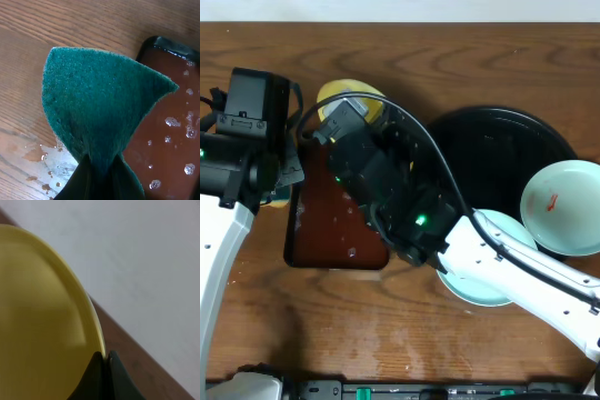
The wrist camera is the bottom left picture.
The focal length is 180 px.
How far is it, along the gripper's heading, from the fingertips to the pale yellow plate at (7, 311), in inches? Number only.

1.9

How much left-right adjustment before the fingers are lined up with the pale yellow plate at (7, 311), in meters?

0.071 left

